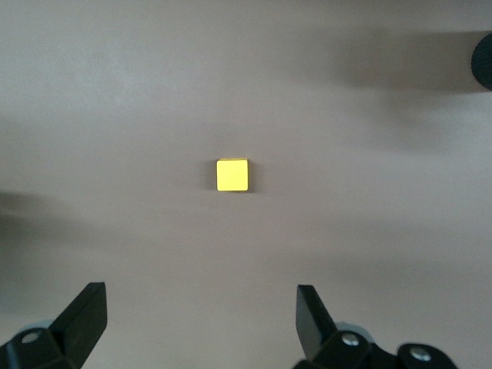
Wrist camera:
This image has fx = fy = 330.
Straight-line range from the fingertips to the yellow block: thirty-seven centimetres.
